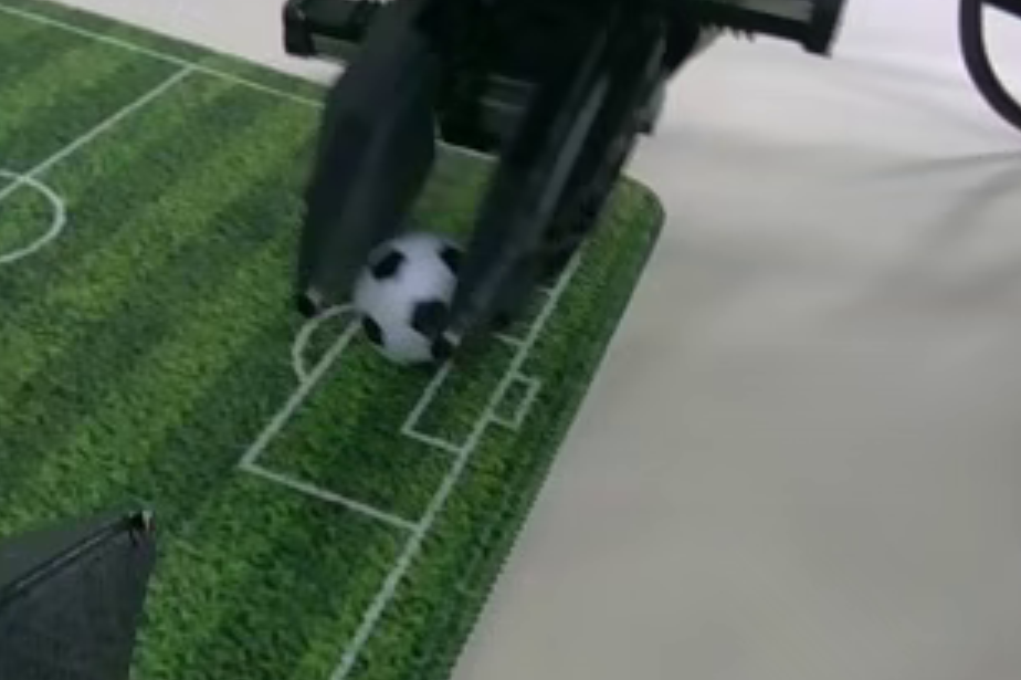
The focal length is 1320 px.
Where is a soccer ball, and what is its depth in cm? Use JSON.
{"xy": [409, 280], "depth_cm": 21.0}
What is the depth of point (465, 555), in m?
0.188
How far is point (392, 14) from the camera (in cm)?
22.6
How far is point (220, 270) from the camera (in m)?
0.235
